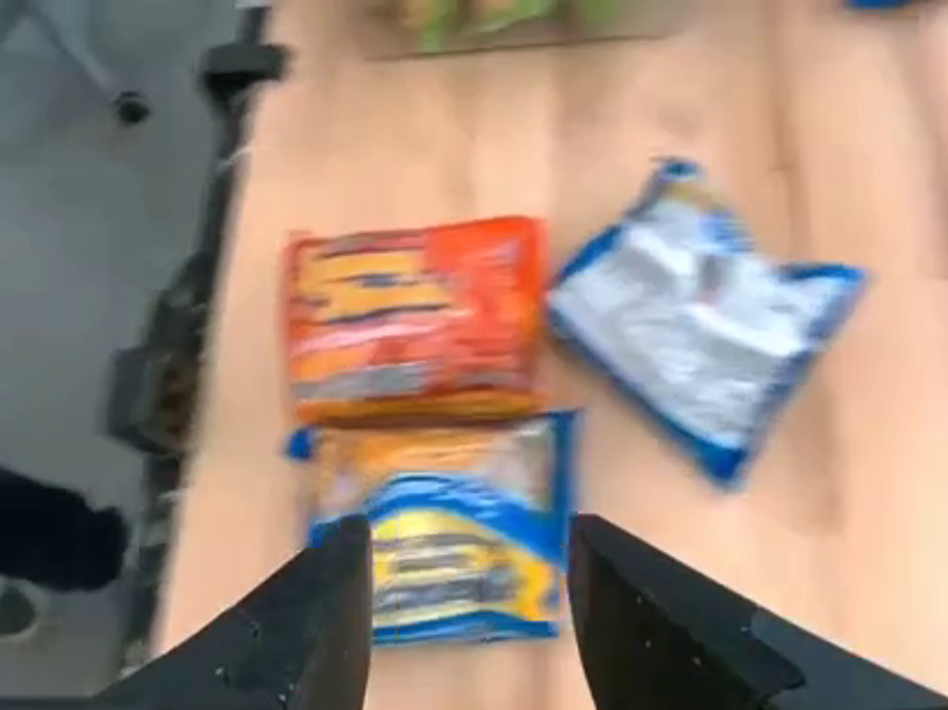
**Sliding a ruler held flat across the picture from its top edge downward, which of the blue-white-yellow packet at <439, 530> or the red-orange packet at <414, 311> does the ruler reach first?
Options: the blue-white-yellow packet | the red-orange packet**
the red-orange packet

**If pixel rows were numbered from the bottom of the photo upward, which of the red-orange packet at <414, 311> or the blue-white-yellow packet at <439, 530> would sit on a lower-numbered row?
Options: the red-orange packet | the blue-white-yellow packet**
the blue-white-yellow packet

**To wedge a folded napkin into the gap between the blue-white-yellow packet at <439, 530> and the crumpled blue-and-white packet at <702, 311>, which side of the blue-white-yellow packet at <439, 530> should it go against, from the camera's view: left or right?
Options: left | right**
right

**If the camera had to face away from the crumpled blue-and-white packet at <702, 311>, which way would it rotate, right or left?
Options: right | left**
left

